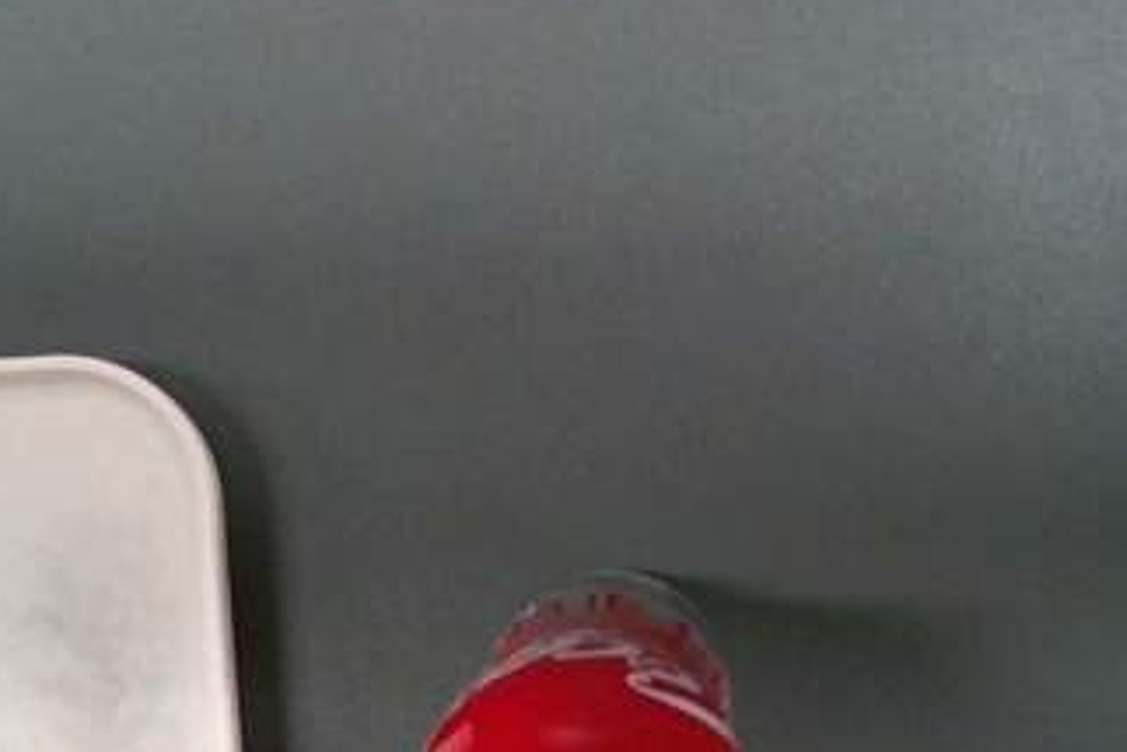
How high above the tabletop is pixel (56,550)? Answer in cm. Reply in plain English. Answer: Measured up from the tabletop, pixel (56,550) is at 0.0 centimetres.
